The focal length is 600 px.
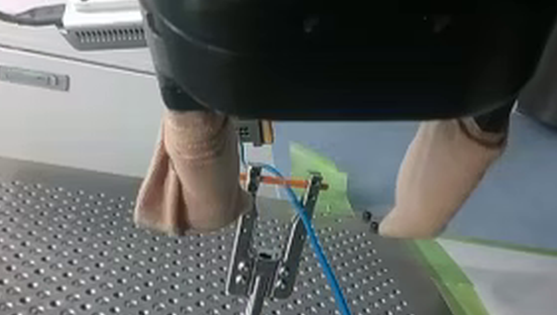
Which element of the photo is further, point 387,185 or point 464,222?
point 387,185

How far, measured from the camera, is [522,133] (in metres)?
1.157

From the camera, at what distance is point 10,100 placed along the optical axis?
105.5 cm

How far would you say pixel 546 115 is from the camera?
1.186 m

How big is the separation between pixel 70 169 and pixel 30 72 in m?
0.469

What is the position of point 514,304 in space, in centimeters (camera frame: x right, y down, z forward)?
(22.7, 14.1, 57.5)

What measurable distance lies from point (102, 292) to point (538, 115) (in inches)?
39.99

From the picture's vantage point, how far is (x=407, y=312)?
50.8cm

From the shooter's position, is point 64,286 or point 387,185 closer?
point 64,286

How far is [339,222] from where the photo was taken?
67.1cm

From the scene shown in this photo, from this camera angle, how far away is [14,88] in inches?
41.36

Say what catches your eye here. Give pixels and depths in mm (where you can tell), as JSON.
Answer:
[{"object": "blue cable", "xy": [335, 290]}, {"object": "forked clip", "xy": [260, 260], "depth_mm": 275}]

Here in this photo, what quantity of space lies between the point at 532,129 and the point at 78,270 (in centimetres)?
98.4

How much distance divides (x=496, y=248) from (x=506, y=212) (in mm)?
135

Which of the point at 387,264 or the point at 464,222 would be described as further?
the point at 464,222

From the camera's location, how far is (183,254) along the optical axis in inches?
20.57

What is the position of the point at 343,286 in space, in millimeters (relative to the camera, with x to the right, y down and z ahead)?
(58, 114, 528)

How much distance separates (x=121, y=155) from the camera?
110.6 centimetres
